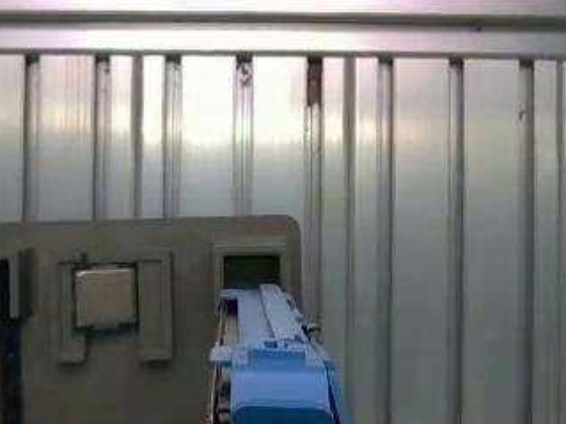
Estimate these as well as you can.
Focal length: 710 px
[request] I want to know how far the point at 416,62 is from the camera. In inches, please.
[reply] Around 15.9 in.
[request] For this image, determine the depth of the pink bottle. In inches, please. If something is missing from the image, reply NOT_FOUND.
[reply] NOT_FOUND
